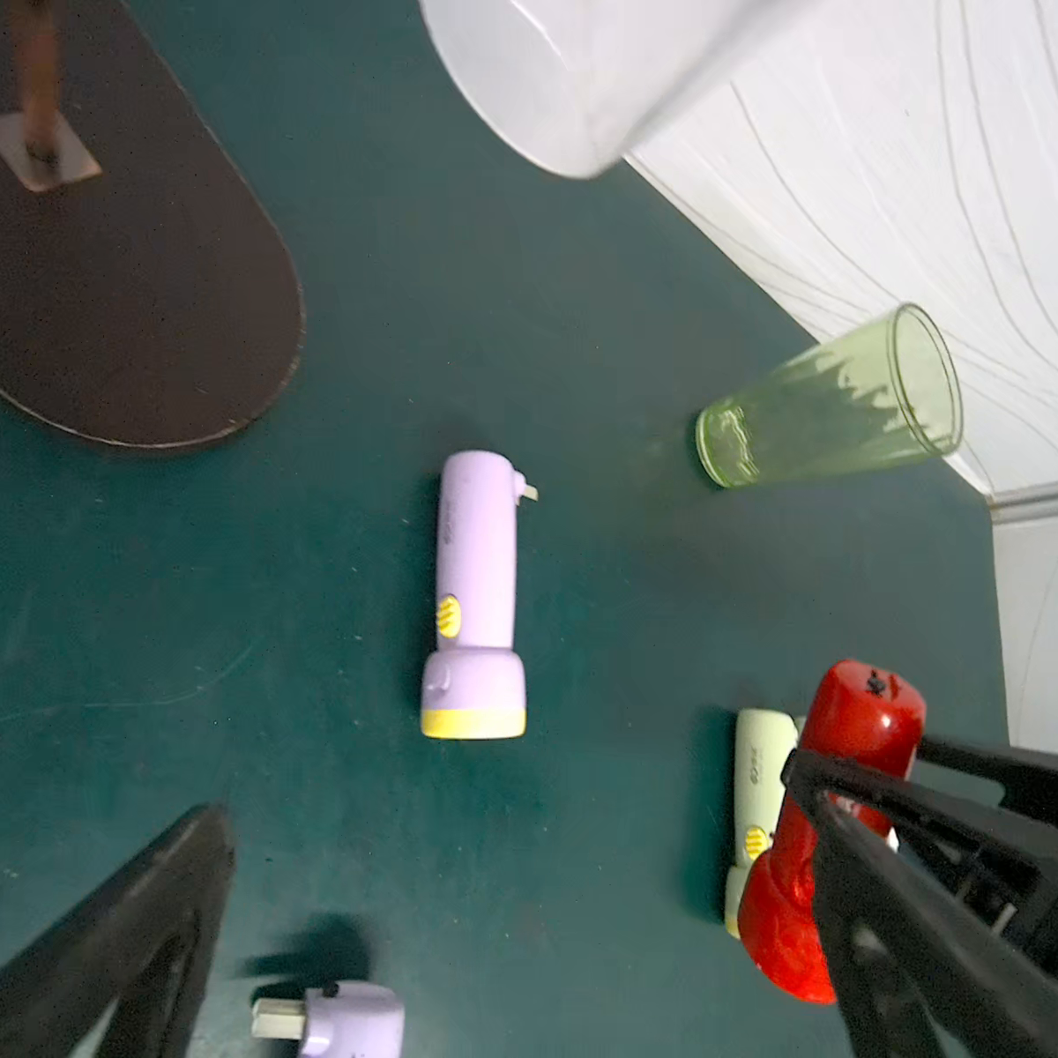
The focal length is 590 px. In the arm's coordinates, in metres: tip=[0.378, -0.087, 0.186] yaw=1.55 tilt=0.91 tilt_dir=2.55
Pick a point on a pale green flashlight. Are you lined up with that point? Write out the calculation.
Pale green flashlight: pixel (763, 769)
Where the gripper would land, going straight down: (270, 747)
Gap right in the image ≈ 0.282 m
Gap up in the image ≈ -0.026 m
Image right, in the arm's axes = (cos(yaw), sin(yaw)) = (cos(1.55), sin(1.55)) = (0.021, 1.000)
Image up, in the arm's axes = (-sin(yaw), cos(yaw)) = (-1.000, 0.021)
Move = gap right · image right + gap up · image up = 0.282 · (0.021, 1.000) + (-0.026) · (-1.000, 0.021) = (0.032, 0.281) m
Target = tip + move = (0.378, -0.087) + (0.032, 0.281) = (0.410, 0.194) m
Distance to move = √(0.032² + 0.281²) = 0.283 m
Lined up (within 0.02 m)? 0.283 ≥ 0.02, so no
